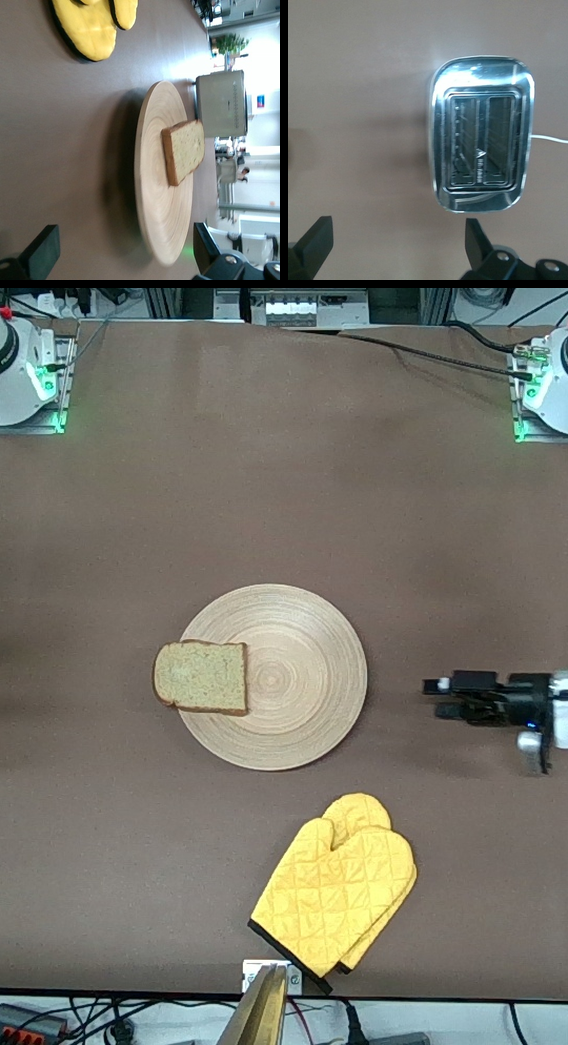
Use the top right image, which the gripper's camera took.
Operator: Give the two-axis move, ignoring depth, that centers the gripper on the toaster @ (481, 149).
A: right by 11.5 centimetres, down by 2.5 centimetres B: right by 11.5 centimetres, up by 2.5 centimetres C: left by 11.5 centimetres, up by 2.5 centimetres D: left by 11.5 centimetres, down by 2.5 centimetres
Robot: B
Operator: In the direction the gripper is pointing, how far off is the toaster @ (481, 149)?
A: 9.2 centimetres B: 19.1 centimetres C: 39.7 centimetres D: 4.4 centimetres
Robot: B
